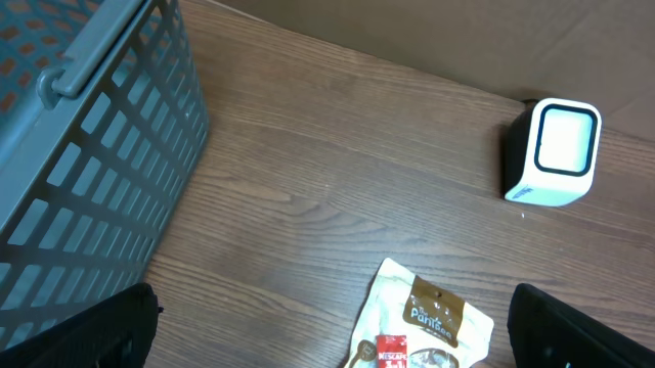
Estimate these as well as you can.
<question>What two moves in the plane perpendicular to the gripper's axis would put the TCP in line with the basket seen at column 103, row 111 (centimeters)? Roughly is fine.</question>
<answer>Left by 14 centimeters / up by 2 centimeters.</answer>
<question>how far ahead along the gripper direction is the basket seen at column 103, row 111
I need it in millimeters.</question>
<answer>141 millimeters.</answer>
